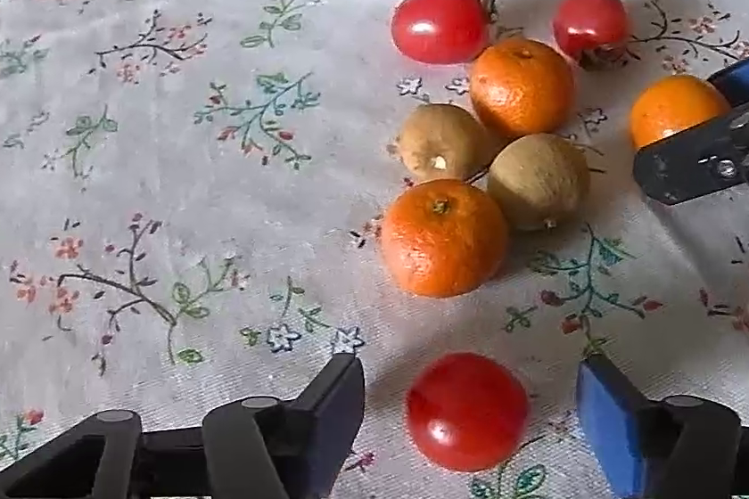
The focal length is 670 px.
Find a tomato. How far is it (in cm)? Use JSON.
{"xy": [465, 412], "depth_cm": 13.9}
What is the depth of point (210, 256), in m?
0.19
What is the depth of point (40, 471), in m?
0.07
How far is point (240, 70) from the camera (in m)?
0.24
